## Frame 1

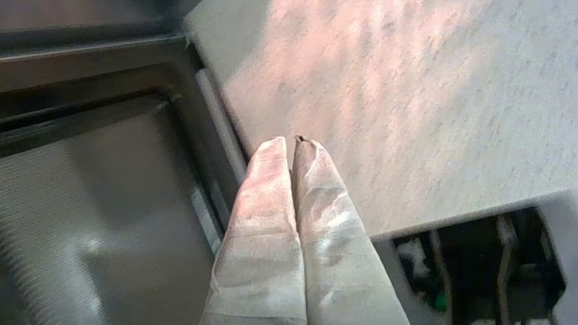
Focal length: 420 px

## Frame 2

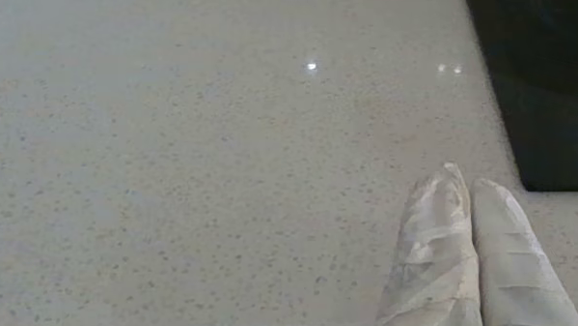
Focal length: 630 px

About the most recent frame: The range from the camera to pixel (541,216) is 36.1 centimeters.
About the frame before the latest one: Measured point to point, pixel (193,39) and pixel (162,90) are 5.5 centimeters apart.
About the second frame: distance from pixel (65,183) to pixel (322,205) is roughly 16.3 centimeters
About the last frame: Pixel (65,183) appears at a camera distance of 42.2 centimeters.
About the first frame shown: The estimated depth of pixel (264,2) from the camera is 33.0 centimeters.
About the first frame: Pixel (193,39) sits 37.0 centimeters from the camera.
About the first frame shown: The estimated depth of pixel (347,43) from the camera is 31.3 centimeters.
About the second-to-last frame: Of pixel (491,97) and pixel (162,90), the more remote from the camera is pixel (162,90).
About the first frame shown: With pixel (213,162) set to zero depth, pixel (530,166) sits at -10.2 centimeters.
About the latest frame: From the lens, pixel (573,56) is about 50.1 centimeters away.
